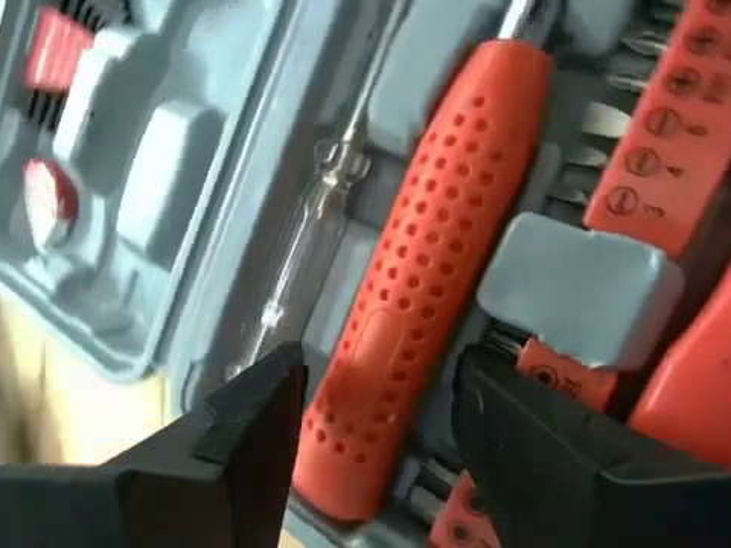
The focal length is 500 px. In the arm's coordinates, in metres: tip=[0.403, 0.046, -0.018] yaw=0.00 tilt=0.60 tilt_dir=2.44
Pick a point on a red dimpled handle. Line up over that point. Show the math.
Red dimpled handle: at (437, 261)
Spot straight below the gripper: (387, 364)
Error right in the picture ≈ 0.016 m
Error up in the picture ≈ 0.022 m
Picture right, in the arm's axes = (cos(yaw), sin(yaw)) = (cos(0.00), sin(0.00)) = (1.000, 0.000)
Picture up, in the arm's axes = (-sin(yaw), cos(yaw)) = (0.000, 1.000)
Move = error right × picture right + error up × picture up = 0.016 × (1.000, 0.000) + 0.022 × (0.000, 1.000) = (0.016, 0.022) m
Goal = tip + move = (0.403, 0.046) + (0.016, 0.022) = (0.419, 0.068) m
Length of the move = √(0.016² + 0.022²) = 0.027 m
Lined up already (within 0.02 m)? 0.027 ≥ 0.02, so no
